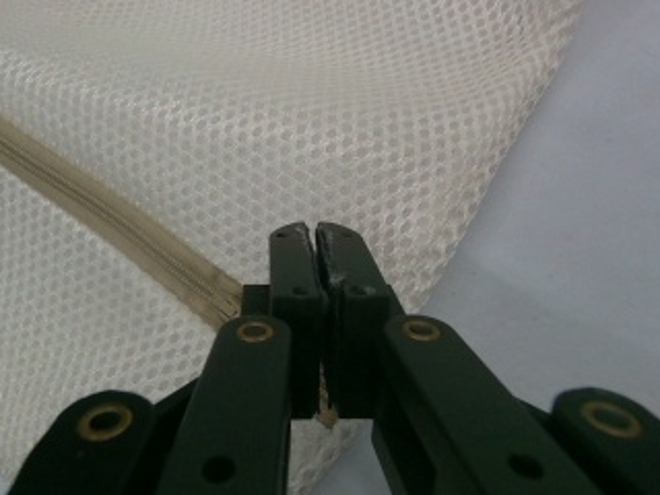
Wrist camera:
the zipper @ (x=56, y=180) depth value ... 5.1 inches.
depth of the spot at (x=168, y=370) ... 4.3 inches.
the spot at (x=126, y=347) depth ... 4.5 inches.
depth reading for the spot at (x=260, y=209) ... 4.5 inches.
